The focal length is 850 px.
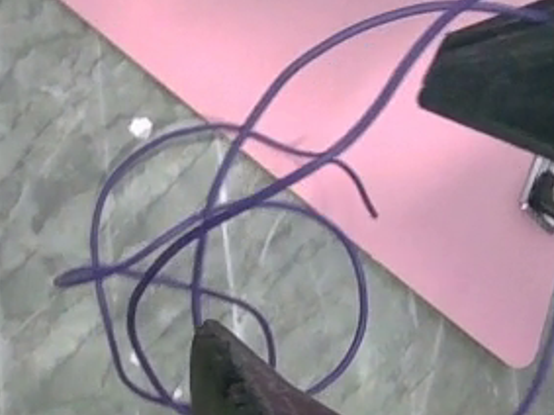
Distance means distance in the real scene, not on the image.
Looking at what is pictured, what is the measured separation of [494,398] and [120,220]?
0.168 meters

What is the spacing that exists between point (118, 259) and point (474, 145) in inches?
6.26

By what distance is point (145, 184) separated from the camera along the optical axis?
0.251 m

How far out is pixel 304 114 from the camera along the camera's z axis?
0.291 metres

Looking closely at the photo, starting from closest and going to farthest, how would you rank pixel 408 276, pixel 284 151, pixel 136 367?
pixel 136 367 → pixel 284 151 → pixel 408 276

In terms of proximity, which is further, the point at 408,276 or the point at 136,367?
the point at 408,276

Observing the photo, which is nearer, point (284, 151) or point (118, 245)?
point (118, 245)

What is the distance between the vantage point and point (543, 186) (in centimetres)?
35.5

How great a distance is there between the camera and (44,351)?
0.224m

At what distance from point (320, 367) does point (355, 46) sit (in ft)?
0.368

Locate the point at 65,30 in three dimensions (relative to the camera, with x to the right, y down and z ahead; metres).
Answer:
(-0.061, -0.052, 0.240)

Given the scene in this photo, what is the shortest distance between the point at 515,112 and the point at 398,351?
0.144 metres

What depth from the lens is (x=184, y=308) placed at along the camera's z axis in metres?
0.255

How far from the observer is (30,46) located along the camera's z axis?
23.3cm

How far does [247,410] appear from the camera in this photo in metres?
0.101

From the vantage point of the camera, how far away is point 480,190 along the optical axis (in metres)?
0.341

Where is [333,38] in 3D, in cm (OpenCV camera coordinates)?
(1.8, -5.8, 30.3)

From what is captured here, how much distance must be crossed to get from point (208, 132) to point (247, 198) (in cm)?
2.5

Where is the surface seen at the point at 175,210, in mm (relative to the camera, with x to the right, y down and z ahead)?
(-32, 1, 257)

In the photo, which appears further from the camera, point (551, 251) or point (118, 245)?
point (551, 251)

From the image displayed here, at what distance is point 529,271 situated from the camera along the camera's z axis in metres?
0.352

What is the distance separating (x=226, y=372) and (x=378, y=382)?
7.65 inches

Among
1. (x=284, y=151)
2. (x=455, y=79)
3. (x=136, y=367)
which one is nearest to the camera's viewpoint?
(x=455, y=79)
